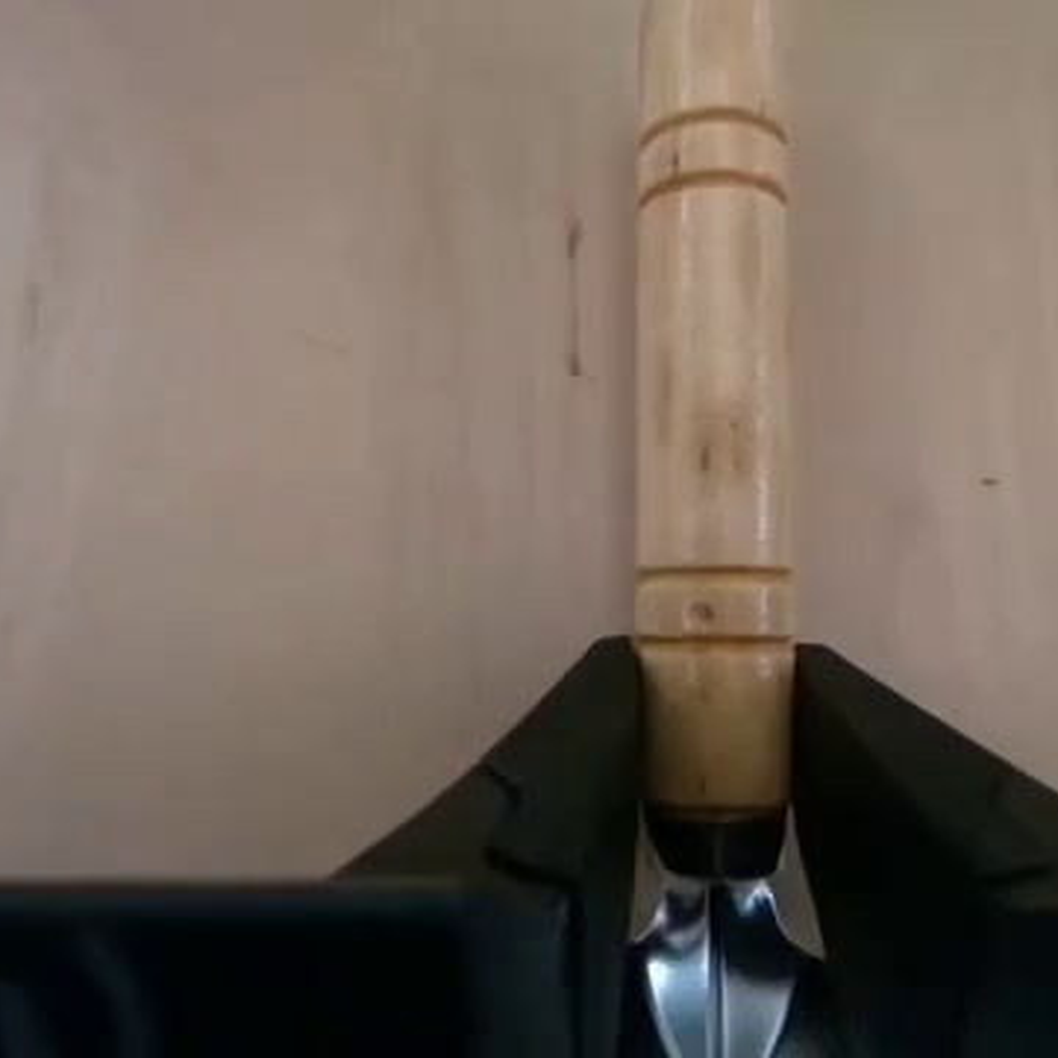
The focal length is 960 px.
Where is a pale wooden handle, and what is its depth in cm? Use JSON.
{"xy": [709, 318], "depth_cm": 9.9}
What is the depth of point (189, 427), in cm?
10.5
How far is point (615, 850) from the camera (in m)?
0.08
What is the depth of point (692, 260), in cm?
10.0
